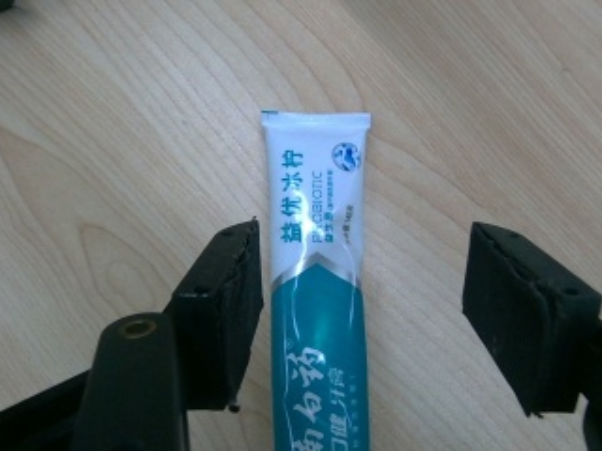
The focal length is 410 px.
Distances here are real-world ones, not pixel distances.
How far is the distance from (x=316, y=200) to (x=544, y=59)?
13.6 cm

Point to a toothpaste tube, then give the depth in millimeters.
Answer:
(322, 282), 149 millimeters

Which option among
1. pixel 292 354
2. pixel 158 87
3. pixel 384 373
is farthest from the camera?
pixel 158 87

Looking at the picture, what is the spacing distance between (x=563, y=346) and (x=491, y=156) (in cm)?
13.3

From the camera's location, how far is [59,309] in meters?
0.163

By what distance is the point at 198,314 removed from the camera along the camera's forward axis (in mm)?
69

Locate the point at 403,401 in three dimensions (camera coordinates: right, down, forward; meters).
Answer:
(0.041, 0.070, 0.159)

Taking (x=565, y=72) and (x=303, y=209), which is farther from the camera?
(x=565, y=72)

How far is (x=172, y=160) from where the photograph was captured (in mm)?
176

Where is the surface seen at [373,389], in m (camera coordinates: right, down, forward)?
(0.029, 0.065, 0.160)

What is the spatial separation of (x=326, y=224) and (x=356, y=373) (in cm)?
5.5

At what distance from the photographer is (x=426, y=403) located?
0.522 feet

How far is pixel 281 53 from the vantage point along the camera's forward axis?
0.187 meters

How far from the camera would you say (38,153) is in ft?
0.576

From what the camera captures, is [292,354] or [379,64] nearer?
[292,354]

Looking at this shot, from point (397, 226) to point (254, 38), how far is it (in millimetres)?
108

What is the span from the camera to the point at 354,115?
0.565ft

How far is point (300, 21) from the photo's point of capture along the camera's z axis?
7.52 inches
